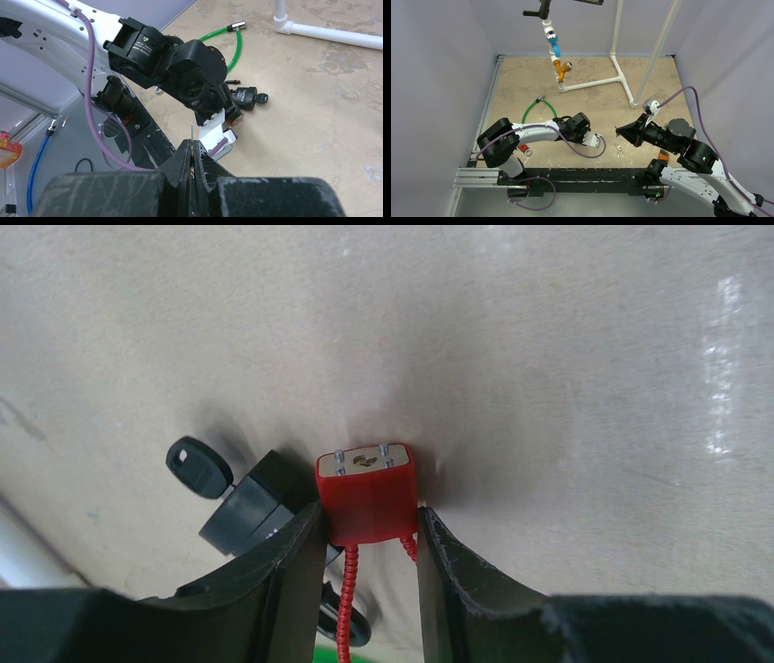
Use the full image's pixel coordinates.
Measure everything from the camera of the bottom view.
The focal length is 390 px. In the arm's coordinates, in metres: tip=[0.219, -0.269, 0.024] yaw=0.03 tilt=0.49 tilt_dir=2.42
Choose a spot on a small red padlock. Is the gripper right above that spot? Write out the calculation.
Small red padlock: pixel (368, 489)
Going straight down, the gripper lands at: (371, 512)
Error right in the picture ~ 0.002 m
Error up in the picture ~ 0.016 m
Picture right, in the arm's axes = (cos(yaw), sin(yaw)) = (cos(0.03), sin(0.03)) = (1.000, 0.030)
Picture up, in the arm's axes = (-sin(yaw), cos(yaw)) = (-0.030, 1.000)
Move = error right * picture right + error up * picture up = 0.002 * (1.000, 0.030) + 0.016 * (-0.030, 1.000) = (0.002, 0.016) m
Target = tip + move = (0.219, -0.269) + (0.002, 0.016) = (0.221, -0.253) m
Distance to move = sqrt(0.002**2 + 0.016**2) = 0.016 m
Lined up (within 0.02 m)? 0.016 < 0.02, so yes
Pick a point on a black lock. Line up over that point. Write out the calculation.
Black lock: pixel (247, 506)
Going straight down, the gripper lands at: (371, 512)
Error right in the picture ~ -0.049 m
Error up in the picture ~ -0.003 m
Picture right, in the arm's axes = (cos(yaw), sin(yaw)) = (cos(0.03), sin(0.03)) = (1.000, 0.030)
Picture up, in the arm's axes = (-sin(yaw), cos(yaw)) = (-0.030, 1.000)
Move = error right * picture right + error up * picture up = -0.049 * (1.000, 0.030) + (-0.003) * (-0.030, 1.000) = (-0.049, -0.004) m
Target = tip + move = (0.219, -0.269) + (-0.049, -0.004) = (0.170, -0.273) m
Distance to move = sqrt((-0.049)**2 + (-0.004)**2) = 0.049 m
Lined up before the move (within 0.02 m)? 0.049 >= 0.02, so no
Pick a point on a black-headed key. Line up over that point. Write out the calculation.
Black-headed key: pixel (197, 465)
Going straight down, the gripper lands at: (371, 512)
Error right in the picture ~ -0.078 m
Error up in the picture ~ 0.005 m
Picture right, in the arm's axes = (cos(yaw), sin(yaw)) = (cos(0.03), sin(0.03)) = (1.000, 0.030)
Picture up, in the arm's axes = (-sin(yaw), cos(yaw)) = (-0.030, 1.000)
Move = error right * picture right + error up * picture up = -0.078 * (1.000, 0.030) + 0.005 * (-0.030, 1.000) = (-0.078, 0.003) m
Target = tip + move = (0.219, -0.269) + (-0.078, 0.003) = (0.141, -0.266) m
Distance to move = sqrt((-0.078)**2 + 0.003**2) = 0.078 m
Lined up before the move (within 0.02 m)? 0.078 >= 0.02, so no
